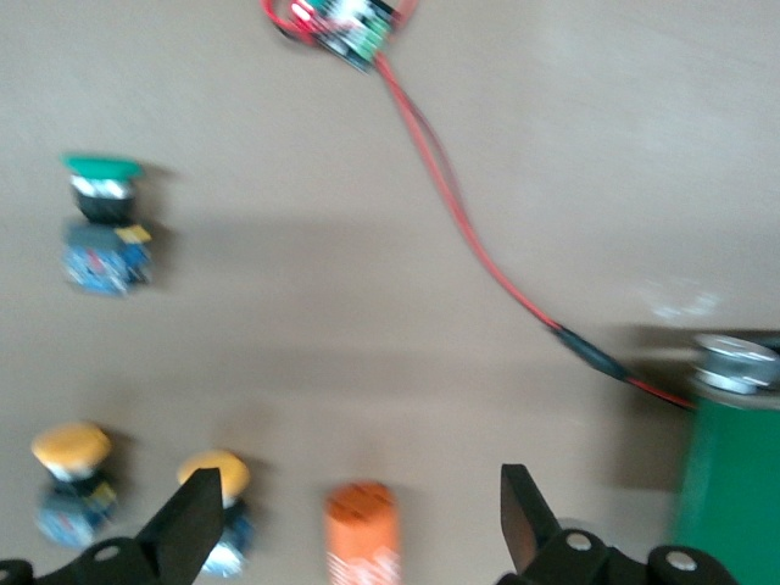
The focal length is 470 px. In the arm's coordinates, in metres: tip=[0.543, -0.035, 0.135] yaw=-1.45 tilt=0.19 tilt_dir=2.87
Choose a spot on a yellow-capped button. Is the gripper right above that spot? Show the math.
Yellow-capped button: at (77, 445)
Where the gripper would land: (394, 335)
Error right in the image ≈ -0.214 m
Error up in the image ≈ -0.072 m
Image right, in the arm's axes = (cos(yaw), sin(yaw)) = (cos(-1.45), sin(-1.45)) = (0.121, -0.993)
Image up, in the arm's axes = (-sin(yaw), cos(yaw)) = (0.993, 0.121)
Move = error right × image right + error up × image up = -0.214 × (0.121, -0.993) + (-0.072) × (0.993, 0.121) = (-0.097, 0.204) m
New position = tip + move = (0.543, -0.035) + (-0.097, 0.204) = (0.446, 0.169) m
Length of the move = √((-0.097)² + 0.204²) = 0.226 m
Lined up (within 0.02 m)? 0.226 ≥ 0.02, so no
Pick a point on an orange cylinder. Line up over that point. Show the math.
Orange cylinder: at (361, 512)
Where the gripper would land: (394, 335)
Error right in the image ≈ -0.020 m
Error up in the image ≈ -0.109 m
Image right, in the arm's axes = (cos(yaw), sin(yaw)) = (cos(-1.45), sin(-1.45)) = (0.121, -0.993)
Image up, in the arm's axes = (-sin(yaw), cos(yaw)) = (0.993, 0.121)
Move = error right × image right + error up × image up = -0.020 × (0.121, -0.993) + (-0.109) × (0.993, 0.121) = (-0.111, 0.007) m
New position = tip + move = (0.543, -0.035) + (-0.111, 0.007) = (0.432, -0.028) m
Length of the move = √((-0.111)² + 0.007²) = 0.111 m
Lined up before the move (within 0.02 m)? 0.111 ≥ 0.02, so no
